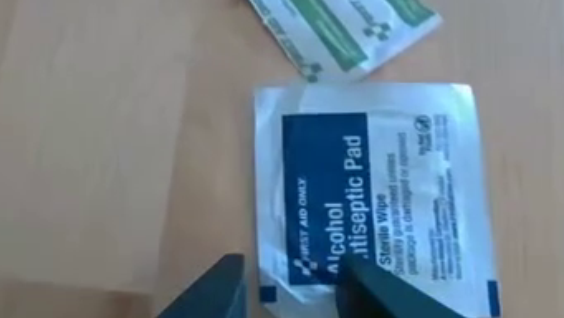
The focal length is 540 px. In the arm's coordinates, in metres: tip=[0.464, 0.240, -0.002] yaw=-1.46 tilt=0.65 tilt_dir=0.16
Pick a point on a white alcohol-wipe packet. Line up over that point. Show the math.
White alcohol-wipe packet: at (381, 199)
Where the gripper would land: (296, 274)
Offset right in the picture ~ 0.018 m
Offset up in the picture ~ 0.015 m
Picture right, in the arm's axes = (cos(yaw), sin(yaw)) = (cos(-1.46), sin(-1.46)) = (0.111, -0.994)
Picture up, in the arm's axes = (-sin(yaw), cos(yaw)) = (0.994, 0.111)
Move = offset right * picture right + offset up * picture up = 0.018 * (0.111, -0.994) + 0.015 * (0.994, 0.111) = (0.017, -0.016) m
New position = tip + move = (0.464, 0.240) + (0.017, -0.016) = (0.481, 0.224) m
Length of the move = sqrt(0.017**2 + (-0.016)**2) = 0.023 m
Lined up before moving (within 0.02 m)? 0.023 >= 0.02, so no
